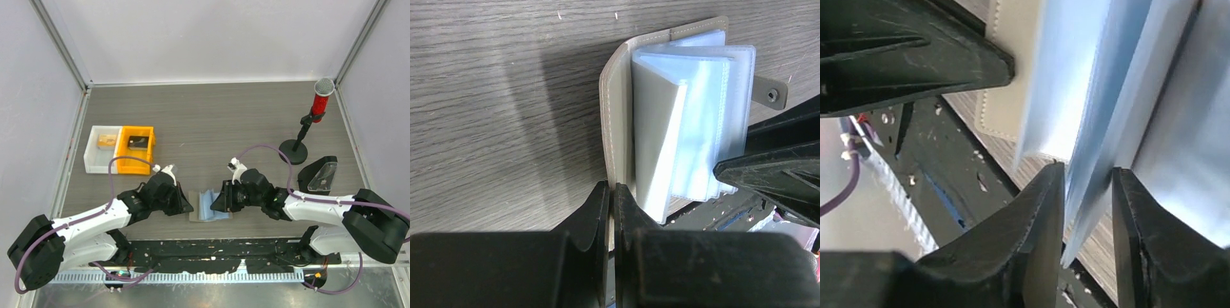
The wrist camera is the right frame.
the raised light blue card leaf seen at 1119,80 distance from viewpoint: 13.8 centimeters.
the spot at 924,83 depth: 19.3 centimeters.
camera-to-spot at 1009,290 distance: 7.3 centimeters.
